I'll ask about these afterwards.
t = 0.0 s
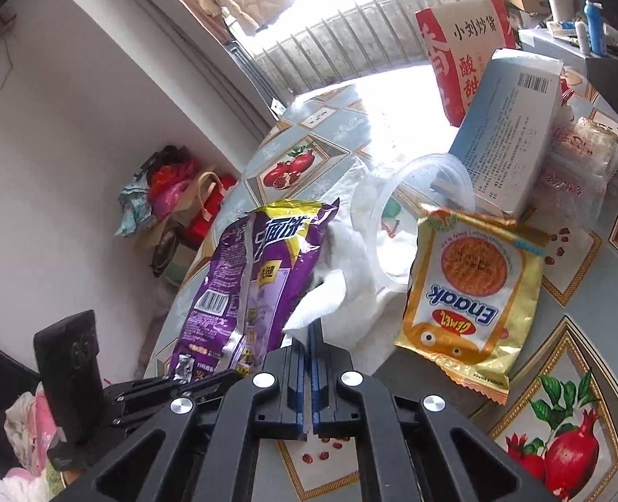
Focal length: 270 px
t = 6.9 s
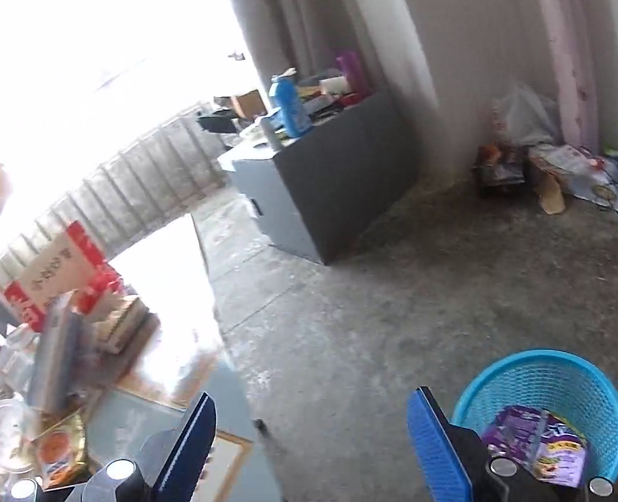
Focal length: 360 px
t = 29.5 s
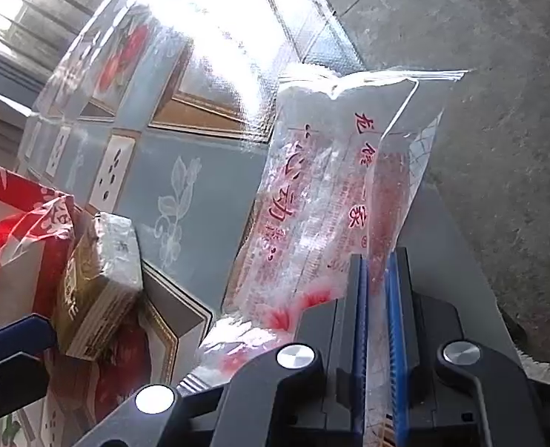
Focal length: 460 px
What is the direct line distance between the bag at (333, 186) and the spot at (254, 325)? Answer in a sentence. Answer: Measured point to point, the bag at (333, 186) and the spot at (254, 325) are 5.6 centimetres apart.
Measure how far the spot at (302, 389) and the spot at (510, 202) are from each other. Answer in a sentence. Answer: The spot at (510, 202) lies at a distance from the spot at (302, 389) of about 59.5 centimetres.
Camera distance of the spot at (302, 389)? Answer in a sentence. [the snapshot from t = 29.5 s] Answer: Judging by eye, the spot at (302, 389) is 7.9 centimetres from the camera.
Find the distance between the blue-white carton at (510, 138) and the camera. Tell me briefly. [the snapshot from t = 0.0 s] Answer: The depth of the blue-white carton at (510, 138) is 13.3 centimetres.
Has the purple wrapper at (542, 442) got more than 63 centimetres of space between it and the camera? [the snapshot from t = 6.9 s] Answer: No.
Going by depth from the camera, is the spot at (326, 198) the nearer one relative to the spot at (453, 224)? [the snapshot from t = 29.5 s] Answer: No.
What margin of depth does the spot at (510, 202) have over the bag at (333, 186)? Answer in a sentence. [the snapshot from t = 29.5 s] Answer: The additional distance from the camera to the spot at (510, 202), beyond the bag at (333, 186), is 42.6 centimetres.
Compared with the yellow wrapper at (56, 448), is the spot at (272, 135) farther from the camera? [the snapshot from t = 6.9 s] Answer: Yes.
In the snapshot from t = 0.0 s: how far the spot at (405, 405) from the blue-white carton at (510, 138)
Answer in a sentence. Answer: The estimated distance from the blue-white carton at (510, 138) to the spot at (405, 405) is 18.0 centimetres.
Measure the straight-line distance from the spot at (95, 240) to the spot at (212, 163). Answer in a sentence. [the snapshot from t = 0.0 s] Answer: Taking depth into account, the spot at (95, 240) and the spot at (212, 163) are 79.5 centimetres apart.
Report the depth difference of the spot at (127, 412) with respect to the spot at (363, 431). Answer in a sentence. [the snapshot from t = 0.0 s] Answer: How much farther the spot at (127, 412) is than the spot at (363, 431) from the camera: 8.5 centimetres.
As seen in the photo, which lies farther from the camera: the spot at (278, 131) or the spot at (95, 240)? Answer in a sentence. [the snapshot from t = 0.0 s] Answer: Depth comparison of the spot at (278, 131) and the spot at (95, 240): the farther is the spot at (95, 240).
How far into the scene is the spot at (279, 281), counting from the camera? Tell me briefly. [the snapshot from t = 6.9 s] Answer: The spot at (279, 281) sits 123.3 centimetres from the camera.
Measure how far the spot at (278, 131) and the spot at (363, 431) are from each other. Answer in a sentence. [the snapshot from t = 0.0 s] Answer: The distance of the spot at (278, 131) from the spot at (363, 431) is about 53.3 centimetres.
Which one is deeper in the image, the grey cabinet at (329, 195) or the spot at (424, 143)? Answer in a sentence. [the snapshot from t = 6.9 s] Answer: Measured from the camera, the farther of the spot at (424, 143) and the grey cabinet at (329, 195) is the spot at (424, 143).
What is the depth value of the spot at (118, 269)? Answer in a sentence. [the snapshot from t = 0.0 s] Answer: Judging by eye, the spot at (118, 269) is 122.7 centimetres from the camera.
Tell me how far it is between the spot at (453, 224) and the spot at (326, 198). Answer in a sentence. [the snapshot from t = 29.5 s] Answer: The vector from the spot at (453, 224) to the spot at (326, 198) has a length of 4.5 centimetres.
